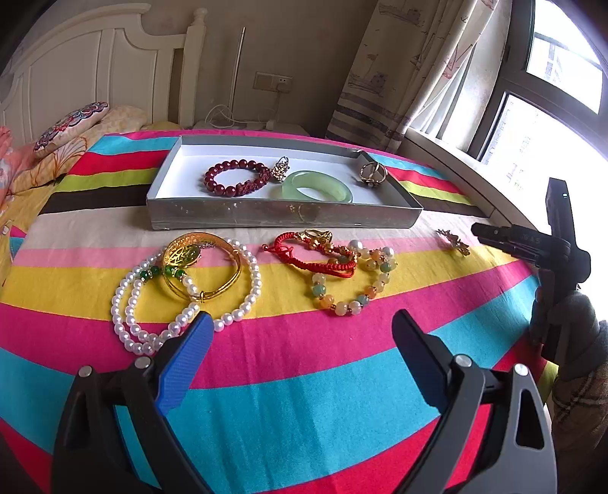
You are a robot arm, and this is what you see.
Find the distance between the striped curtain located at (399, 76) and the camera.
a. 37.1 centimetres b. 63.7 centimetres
b

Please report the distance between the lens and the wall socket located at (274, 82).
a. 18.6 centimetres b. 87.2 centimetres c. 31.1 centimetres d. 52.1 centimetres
b

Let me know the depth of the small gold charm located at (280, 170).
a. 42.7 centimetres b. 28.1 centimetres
b

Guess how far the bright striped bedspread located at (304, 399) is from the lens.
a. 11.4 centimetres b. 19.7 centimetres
a

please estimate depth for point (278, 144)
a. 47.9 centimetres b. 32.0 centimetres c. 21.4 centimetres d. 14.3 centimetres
b

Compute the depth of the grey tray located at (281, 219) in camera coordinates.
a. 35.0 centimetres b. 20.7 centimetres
b

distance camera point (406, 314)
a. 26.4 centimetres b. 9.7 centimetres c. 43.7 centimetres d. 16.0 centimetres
b

